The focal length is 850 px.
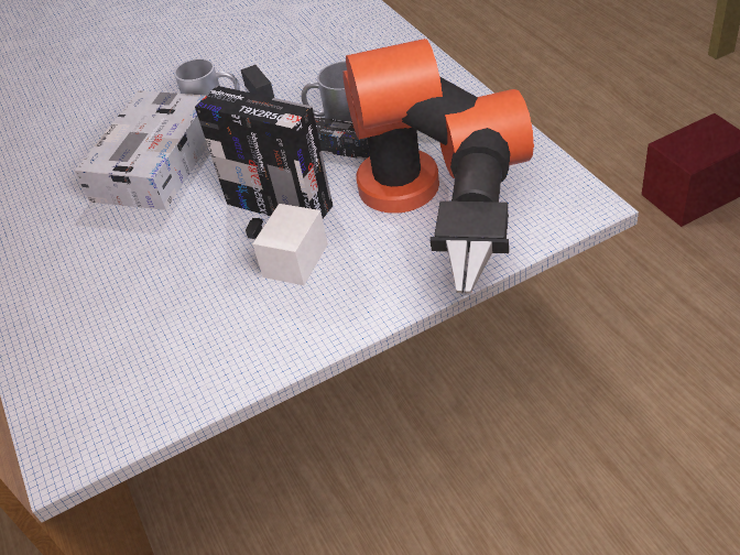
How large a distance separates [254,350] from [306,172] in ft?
0.930

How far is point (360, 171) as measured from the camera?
4.552 feet

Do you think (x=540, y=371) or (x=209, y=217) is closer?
(x=209, y=217)

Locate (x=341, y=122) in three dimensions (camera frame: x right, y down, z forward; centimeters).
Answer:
(-4.8, -26.9, 147.7)

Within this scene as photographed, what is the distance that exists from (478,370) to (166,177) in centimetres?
113.1

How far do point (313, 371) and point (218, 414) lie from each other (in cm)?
13.6

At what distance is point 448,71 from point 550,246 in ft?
1.692

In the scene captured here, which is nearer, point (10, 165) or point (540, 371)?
point (10, 165)

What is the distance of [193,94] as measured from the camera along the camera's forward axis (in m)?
1.553

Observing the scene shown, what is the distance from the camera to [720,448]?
6.592 feet

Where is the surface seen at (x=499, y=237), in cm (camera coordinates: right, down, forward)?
(15.9, -5.0, 103.6)

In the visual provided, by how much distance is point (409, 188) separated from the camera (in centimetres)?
134.2

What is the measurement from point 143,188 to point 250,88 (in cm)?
34.0

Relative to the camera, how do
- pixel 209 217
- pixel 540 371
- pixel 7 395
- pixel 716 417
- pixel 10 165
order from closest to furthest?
pixel 7 395, pixel 209 217, pixel 10 165, pixel 716 417, pixel 540 371

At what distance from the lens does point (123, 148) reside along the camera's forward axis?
4.765 feet

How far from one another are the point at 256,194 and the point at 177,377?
337 mm

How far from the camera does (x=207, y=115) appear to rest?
1.285 metres

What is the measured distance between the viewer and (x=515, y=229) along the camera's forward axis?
4.256 ft

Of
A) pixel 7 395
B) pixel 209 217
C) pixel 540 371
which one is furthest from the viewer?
pixel 540 371

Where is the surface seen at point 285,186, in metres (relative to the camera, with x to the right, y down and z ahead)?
(-0.129, -0.140, 1.315)

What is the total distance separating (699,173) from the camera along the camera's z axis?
240.8 cm

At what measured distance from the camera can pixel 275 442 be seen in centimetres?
219.7
